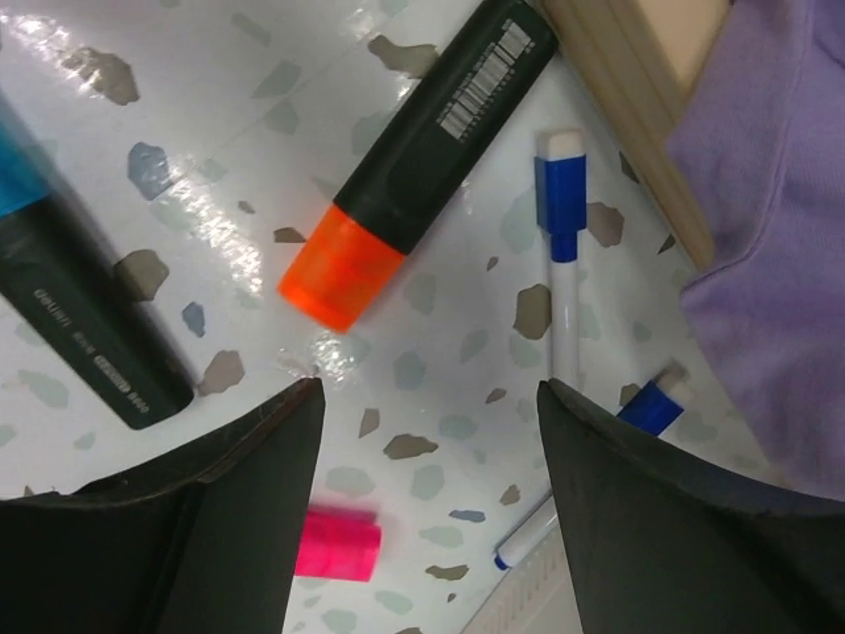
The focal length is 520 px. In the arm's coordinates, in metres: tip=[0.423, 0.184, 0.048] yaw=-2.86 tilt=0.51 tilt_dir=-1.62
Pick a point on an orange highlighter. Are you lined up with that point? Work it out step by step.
Orange highlighter: pixel (450, 119)
Spot straight below the gripper: (410, 337)
Gap right in the picture ≈ 0.010 m
Gap up in the picture ≈ 0.071 m
Picture right, in the arm's axes = (cos(yaw), sin(yaw)) = (cos(-2.86), sin(-2.86)) = (-0.961, -0.278)
Picture up, in the arm's axes = (-sin(yaw), cos(yaw)) = (0.278, -0.961)
Move = gap right * picture right + gap up * picture up = 0.010 * (-0.961, -0.278) + 0.071 * (0.278, -0.961) = (0.010, -0.071) m
Goal = tip + move = (0.423, 0.184) + (0.010, -0.071) = (0.433, 0.113) m
Length of the move = sqrt(0.010^2 + (-0.071)^2) = 0.072 m
Lined up (within 0.02 m)? 0.072 >= 0.02, so no
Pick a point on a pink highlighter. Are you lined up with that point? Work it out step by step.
Pink highlighter: pixel (338, 547)
Spot straight below the gripper: (410, 337)
Gap right in the picture ≈ -0.031 m
Gap up in the picture ≈ -0.081 m
Picture right, in the arm's axes = (cos(yaw), sin(yaw)) = (cos(-2.86), sin(-2.86)) = (-0.961, -0.278)
Picture up, in the arm's axes = (-sin(yaw), cos(yaw)) = (0.278, -0.961)
Move = gap right * picture right + gap up * picture up = -0.031 * (-0.961, -0.278) + (-0.081) * (0.278, -0.961) = (0.007, 0.086) m
Goal = tip + move = (0.423, 0.184) + (0.007, 0.086) = (0.430, 0.270) m
Length of the move = sqrt(0.007^2 + 0.086^2) = 0.086 m
Lined up (within 0.02 m)? 0.086 >= 0.02, so no
